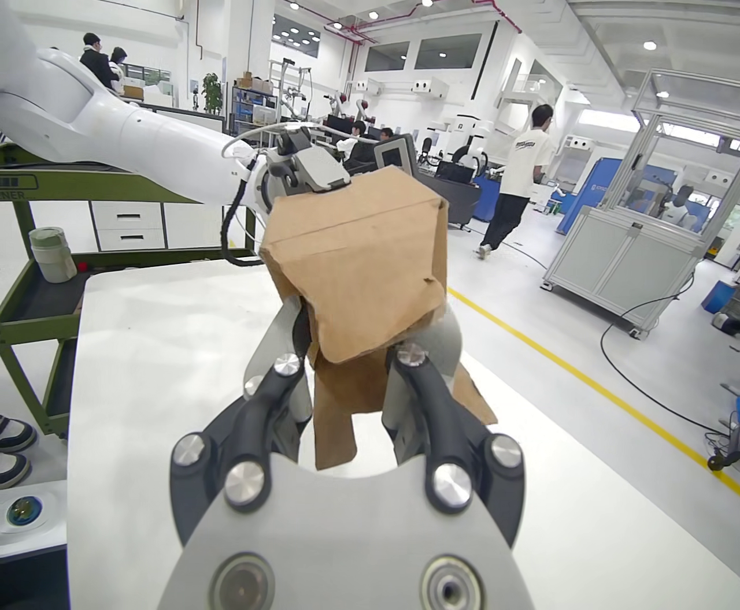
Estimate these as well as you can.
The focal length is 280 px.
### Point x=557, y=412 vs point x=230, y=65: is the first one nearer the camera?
Yes

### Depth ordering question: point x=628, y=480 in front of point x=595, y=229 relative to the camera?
Yes

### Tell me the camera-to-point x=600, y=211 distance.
8.0 ft

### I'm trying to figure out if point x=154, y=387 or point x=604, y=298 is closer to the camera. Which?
Point x=154, y=387

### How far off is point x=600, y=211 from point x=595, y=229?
0.5 ft

